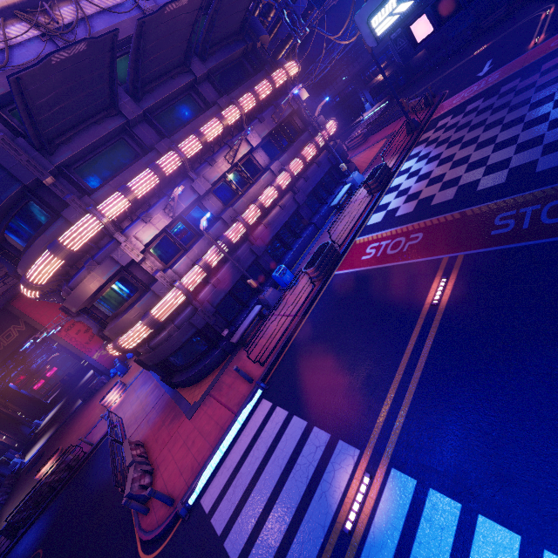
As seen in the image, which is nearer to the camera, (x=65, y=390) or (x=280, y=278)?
(x=280, y=278)

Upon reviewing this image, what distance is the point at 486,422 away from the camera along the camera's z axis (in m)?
5.61

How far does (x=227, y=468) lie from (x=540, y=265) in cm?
1116

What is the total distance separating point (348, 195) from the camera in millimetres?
20984

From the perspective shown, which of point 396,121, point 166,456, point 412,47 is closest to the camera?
point 412,47

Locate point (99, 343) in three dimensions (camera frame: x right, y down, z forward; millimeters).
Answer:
(-20500, 7432, 31922)

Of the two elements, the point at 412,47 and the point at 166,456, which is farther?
the point at 166,456

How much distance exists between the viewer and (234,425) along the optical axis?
10711 mm

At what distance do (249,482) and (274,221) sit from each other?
13.6 metres

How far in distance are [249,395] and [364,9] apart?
499 inches

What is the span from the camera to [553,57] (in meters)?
15.0

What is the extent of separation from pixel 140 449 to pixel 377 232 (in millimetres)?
16049

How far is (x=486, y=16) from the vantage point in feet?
101

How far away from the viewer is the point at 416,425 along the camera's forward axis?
648 cm

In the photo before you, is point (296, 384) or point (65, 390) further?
point (65, 390)

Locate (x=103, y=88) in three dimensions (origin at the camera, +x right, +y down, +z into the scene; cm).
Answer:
(-748, -811, 1188)

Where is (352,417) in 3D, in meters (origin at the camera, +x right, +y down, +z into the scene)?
(2.04, 3.83, 7.74)

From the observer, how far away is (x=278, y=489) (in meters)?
7.70

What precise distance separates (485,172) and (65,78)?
16481mm

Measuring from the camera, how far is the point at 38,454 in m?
29.3

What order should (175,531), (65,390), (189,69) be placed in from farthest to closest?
(65,390)
(189,69)
(175,531)

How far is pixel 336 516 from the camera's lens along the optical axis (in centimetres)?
624

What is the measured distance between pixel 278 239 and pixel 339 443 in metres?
13.2
